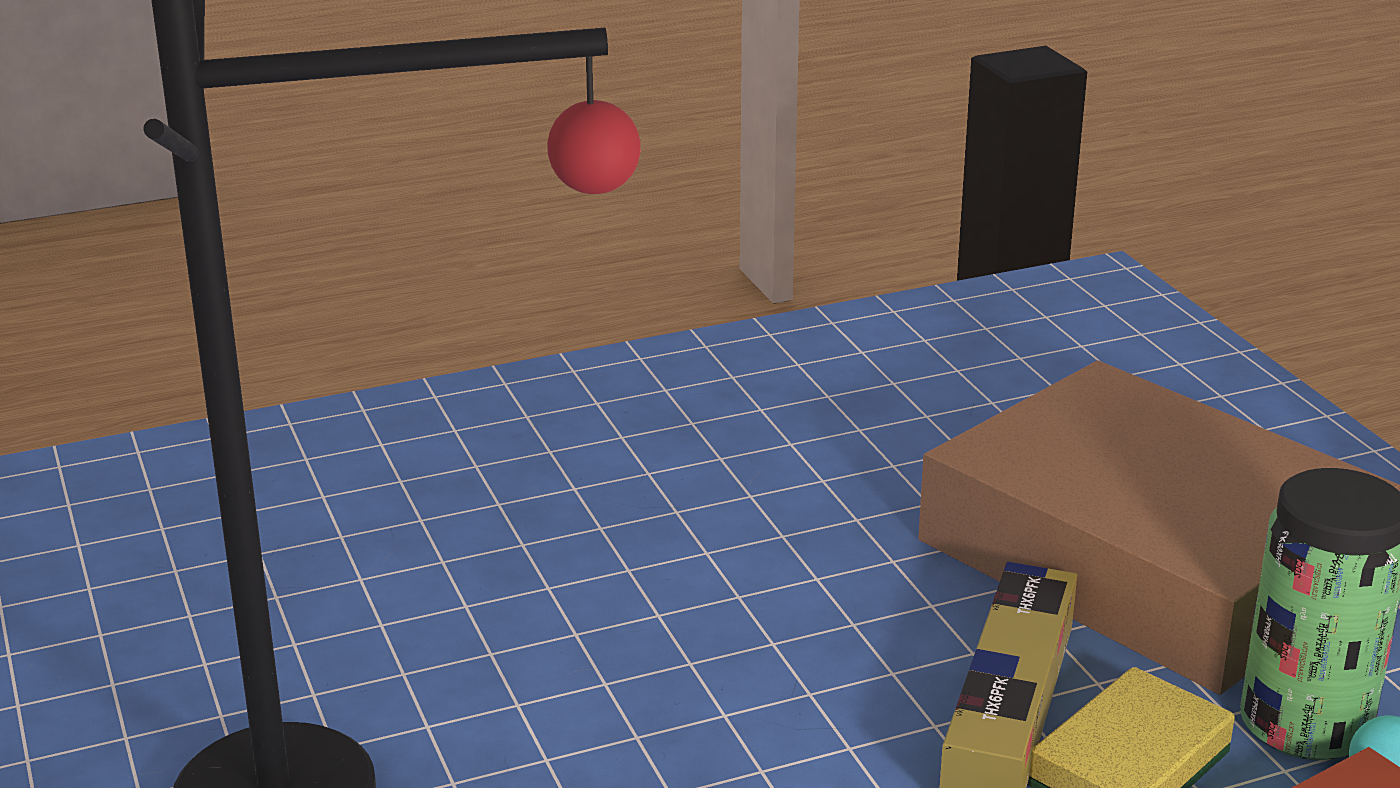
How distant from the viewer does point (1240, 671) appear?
1178mm

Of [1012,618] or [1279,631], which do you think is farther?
[1012,618]

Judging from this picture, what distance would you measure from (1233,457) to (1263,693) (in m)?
0.205

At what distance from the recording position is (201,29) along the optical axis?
3.074 ft

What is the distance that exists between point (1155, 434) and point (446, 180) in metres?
2.727

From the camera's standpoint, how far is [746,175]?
3419 mm

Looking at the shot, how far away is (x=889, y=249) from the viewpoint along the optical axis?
360.7 cm

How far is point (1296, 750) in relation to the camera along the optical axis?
3.652 ft

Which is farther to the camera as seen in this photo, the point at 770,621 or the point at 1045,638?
the point at 770,621

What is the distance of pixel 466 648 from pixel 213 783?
0.184 metres

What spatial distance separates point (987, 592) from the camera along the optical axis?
4.140ft

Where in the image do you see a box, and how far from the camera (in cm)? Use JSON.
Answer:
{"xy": [1010, 680], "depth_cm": 111.7}

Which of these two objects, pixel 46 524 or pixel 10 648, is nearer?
pixel 10 648

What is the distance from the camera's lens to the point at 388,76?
438.0 cm

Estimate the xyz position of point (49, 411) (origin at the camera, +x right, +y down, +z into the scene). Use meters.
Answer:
(-0.984, 0.026, 3.102)

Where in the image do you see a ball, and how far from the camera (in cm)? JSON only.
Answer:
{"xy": [594, 147], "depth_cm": 91.9}

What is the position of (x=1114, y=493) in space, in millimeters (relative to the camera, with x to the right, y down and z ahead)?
(250, 60, 1239)

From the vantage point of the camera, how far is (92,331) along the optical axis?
10.940ft

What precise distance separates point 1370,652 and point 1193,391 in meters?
0.427
